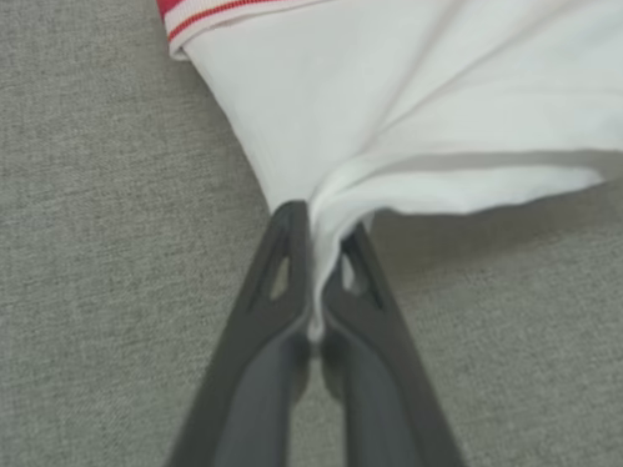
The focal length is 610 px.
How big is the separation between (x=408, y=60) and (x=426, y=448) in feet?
0.399

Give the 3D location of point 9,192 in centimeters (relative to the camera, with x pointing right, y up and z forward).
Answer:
(-8.9, 1.2, 17.6)

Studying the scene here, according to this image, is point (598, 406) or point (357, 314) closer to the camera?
point (357, 314)

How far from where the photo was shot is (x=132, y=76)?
19.2 cm

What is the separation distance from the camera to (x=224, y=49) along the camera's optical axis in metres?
0.174

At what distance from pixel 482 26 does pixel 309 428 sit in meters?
0.116

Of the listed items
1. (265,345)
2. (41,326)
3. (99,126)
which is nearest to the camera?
(265,345)

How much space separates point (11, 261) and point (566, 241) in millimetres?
155

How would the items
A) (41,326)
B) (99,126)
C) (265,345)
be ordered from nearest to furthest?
1. (265,345)
2. (41,326)
3. (99,126)

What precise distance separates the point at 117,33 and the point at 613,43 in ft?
0.498

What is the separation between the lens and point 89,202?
0.574 feet

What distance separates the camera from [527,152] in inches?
5.51

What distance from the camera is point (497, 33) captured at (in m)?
0.165

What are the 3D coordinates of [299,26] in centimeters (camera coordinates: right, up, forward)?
(-0.4, 6.1, 17.7)

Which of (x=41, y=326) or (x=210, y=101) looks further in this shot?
(x=210, y=101)

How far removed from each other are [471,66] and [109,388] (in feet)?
0.408

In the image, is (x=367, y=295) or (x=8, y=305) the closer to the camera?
(x=367, y=295)

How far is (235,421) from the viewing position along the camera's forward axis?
0.068 meters

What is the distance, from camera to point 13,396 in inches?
6.18

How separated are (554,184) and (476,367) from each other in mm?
53

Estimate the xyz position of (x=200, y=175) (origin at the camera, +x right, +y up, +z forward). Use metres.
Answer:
(-0.033, 0.017, 0.179)

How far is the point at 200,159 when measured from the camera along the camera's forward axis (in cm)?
18.1

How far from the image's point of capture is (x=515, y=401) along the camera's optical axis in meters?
0.162
